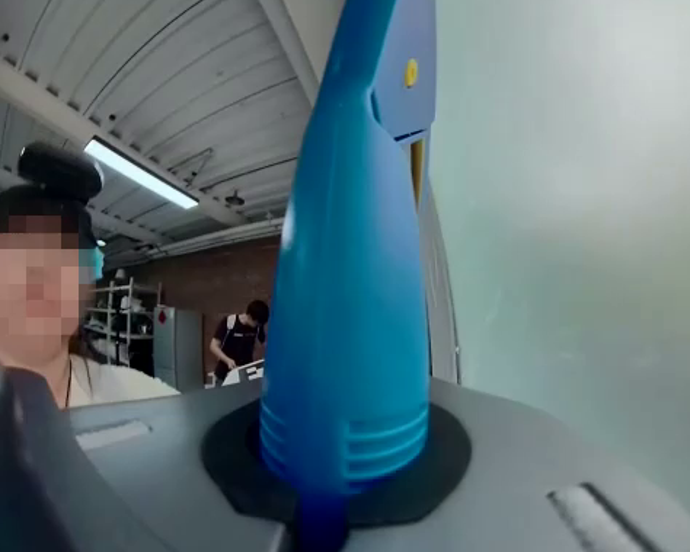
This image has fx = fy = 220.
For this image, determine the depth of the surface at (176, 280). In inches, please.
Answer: approximately 126 in
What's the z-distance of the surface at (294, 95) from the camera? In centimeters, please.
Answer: approximately 125 cm
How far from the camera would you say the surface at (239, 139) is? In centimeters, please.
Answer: approximately 159 cm
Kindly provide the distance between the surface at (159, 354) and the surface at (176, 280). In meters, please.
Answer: approximately 1.29 m
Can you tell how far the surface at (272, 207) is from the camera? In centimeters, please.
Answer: approximately 284 cm
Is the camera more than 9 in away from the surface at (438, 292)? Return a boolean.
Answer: true
